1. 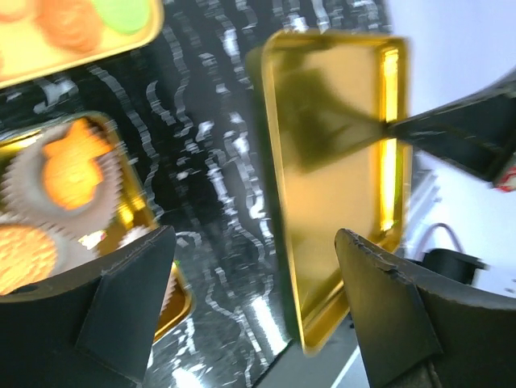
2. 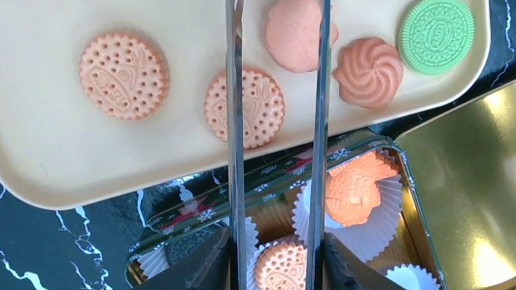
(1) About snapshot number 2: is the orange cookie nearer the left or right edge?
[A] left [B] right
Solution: A
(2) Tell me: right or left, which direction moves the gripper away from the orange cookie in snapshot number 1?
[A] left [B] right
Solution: B
